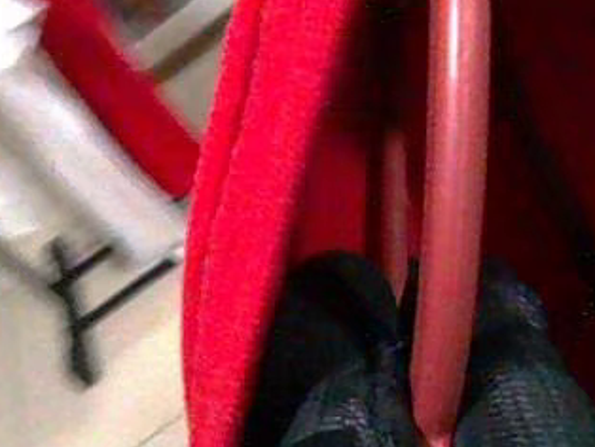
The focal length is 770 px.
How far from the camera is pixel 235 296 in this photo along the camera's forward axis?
2.63 inches

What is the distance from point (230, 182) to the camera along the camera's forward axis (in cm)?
7.1

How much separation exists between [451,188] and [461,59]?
0.012 meters

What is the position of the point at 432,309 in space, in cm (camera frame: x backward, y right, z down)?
(-6.4, 1.2, 0.7)

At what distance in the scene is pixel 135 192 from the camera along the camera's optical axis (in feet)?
3.670

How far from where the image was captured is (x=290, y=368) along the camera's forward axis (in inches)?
2.75

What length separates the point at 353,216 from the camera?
121 mm

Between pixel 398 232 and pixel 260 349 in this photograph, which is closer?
pixel 260 349

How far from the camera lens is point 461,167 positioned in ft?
0.214

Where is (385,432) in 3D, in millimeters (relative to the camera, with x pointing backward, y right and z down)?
(-63, 7, 17)

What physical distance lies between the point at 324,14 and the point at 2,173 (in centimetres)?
110.7

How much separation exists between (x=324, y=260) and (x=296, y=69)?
0.023 meters

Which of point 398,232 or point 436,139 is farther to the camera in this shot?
point 398,232

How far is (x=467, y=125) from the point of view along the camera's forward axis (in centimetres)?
6.6

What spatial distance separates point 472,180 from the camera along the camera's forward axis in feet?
0.215
